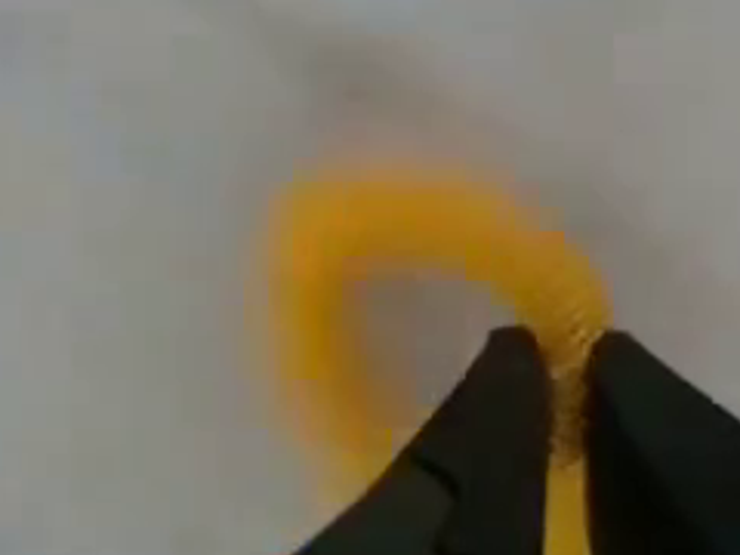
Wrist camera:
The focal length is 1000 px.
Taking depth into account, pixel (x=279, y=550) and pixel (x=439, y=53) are 0.071 m apart.
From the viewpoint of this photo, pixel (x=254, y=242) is 0.134 m away.
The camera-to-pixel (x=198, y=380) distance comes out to 0.139 m.
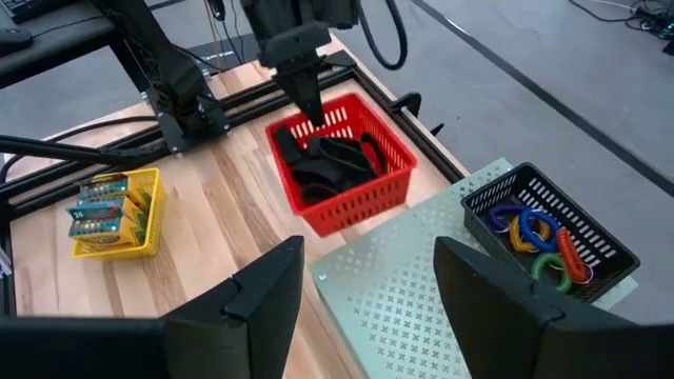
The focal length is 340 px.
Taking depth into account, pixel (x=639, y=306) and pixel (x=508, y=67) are 1.464 m apart.
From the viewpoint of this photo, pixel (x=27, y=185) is 0.633 m away.
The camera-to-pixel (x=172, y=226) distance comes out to 0.599 m.
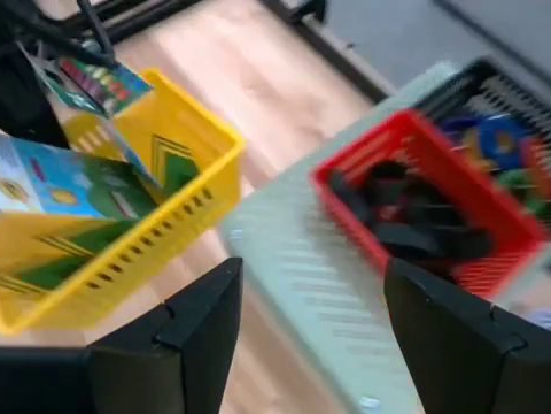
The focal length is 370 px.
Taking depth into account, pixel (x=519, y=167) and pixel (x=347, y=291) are 0.203 m apart.
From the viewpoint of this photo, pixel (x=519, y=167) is 0.346 m away.
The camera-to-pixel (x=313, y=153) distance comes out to 0.368 m.
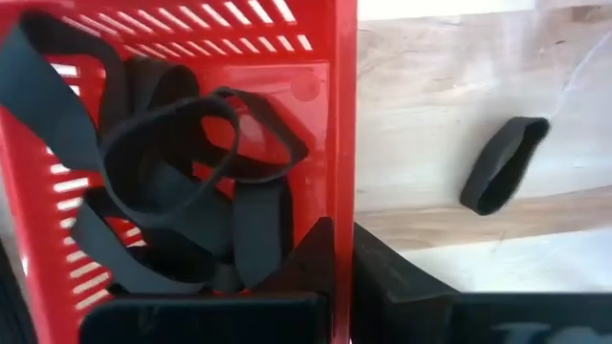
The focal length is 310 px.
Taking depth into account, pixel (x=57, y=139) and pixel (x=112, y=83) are 0.031 m apart.
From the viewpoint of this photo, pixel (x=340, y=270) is 0.079 m away.
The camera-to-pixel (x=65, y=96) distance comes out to 0.117 m.
